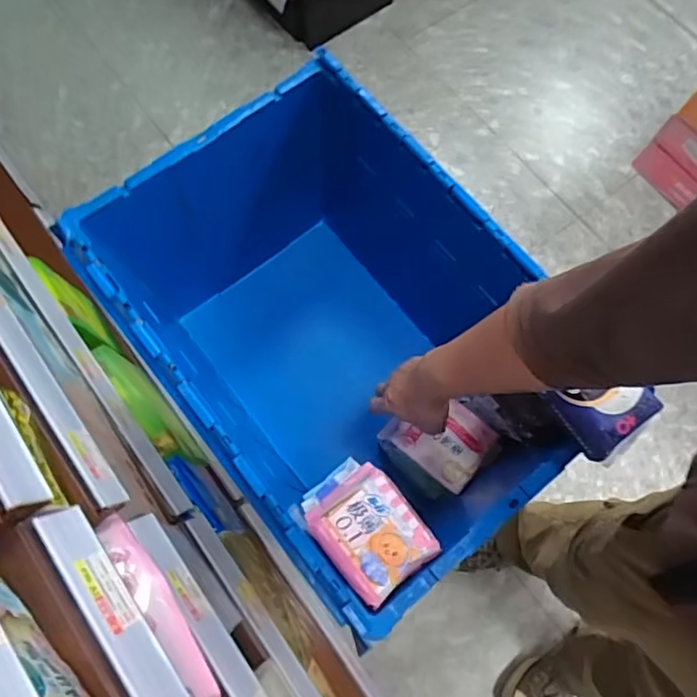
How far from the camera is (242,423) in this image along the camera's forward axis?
37.35 inches

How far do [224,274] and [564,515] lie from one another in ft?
2.51

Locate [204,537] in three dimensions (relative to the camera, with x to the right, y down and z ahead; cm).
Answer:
(-23.0, 30.3, 88.8)

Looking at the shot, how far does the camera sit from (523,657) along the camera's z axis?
130.5cm

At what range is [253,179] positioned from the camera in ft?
2.82

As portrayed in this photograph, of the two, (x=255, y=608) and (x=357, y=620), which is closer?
(x=357, y=620)

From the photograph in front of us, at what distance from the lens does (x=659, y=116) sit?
1.82m

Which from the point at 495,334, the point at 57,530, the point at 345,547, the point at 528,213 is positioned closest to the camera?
the point at 57,530

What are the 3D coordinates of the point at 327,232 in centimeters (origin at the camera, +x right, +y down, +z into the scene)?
(-4.0, -21.6, 103.4)

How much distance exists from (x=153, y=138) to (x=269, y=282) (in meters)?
0.95

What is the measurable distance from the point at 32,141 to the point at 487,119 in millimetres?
1477

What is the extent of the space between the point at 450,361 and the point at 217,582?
517 millimetres

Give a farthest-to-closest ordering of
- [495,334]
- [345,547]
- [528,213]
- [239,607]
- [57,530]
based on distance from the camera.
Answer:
[528,213], [239,607], [345,547], [495,334], [57,530]

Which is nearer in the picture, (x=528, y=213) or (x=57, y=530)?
(x=57, y=530)

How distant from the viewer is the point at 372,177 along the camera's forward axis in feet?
2.67

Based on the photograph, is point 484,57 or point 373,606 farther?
point 484,57

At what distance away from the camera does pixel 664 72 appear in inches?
76.00

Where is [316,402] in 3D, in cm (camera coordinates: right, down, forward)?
(-5.9, 10.1, 104.2)

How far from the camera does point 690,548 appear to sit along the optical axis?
47.5cm

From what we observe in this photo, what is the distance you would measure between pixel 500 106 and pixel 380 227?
120.1 cm

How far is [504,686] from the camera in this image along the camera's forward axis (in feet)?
4.20

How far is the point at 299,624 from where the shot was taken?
110.4 centimetres

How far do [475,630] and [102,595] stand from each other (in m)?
1.12
